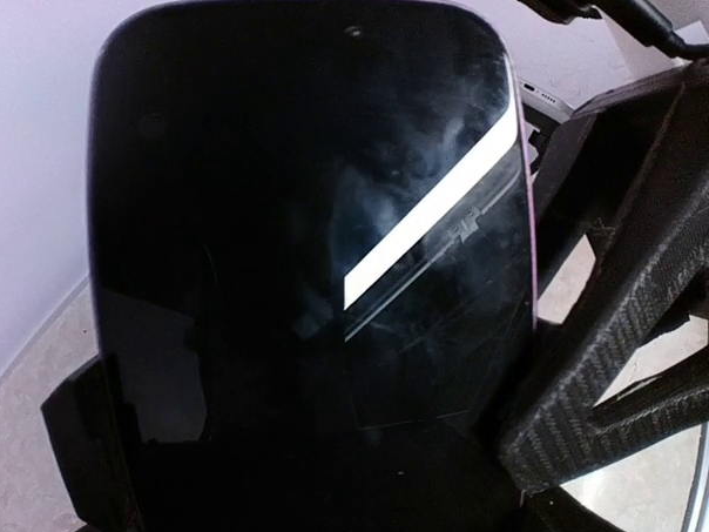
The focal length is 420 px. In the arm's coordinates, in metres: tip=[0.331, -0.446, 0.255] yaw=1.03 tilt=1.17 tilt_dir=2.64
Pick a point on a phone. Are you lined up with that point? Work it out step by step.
Phone: at (310, 215)
Where the gripper would land if lowered vertically: (339, 469)
Offset right in the image ~ 0.003 m
Offset up in the image ~ 0.023 m
Image right, in the arm's axes = (cos(yaw), sin(yaw)) = (cos(1.03), sin(1.03)) = (0.515, 0.857)
Image up, in the arm's axes = (-sin(yaw), cos(yaw)) = (-0.857, 0.515)
Move = offset right * image right + offset up * image up = 0.003 * (0.515, 0.857) + 0.023 * (-0.857, 0.515) = (-0.018, 0.014) m
Target = tip + move = (0.331, -0.446) + (-0.018, 0.014) = (0.313, -0.432) m
Distance to move = sqrt((-0.018)**2 + 0.014**2) = 0.023 m
Lined up (within 0.02 m)? 0.023 >= 0.02, so no
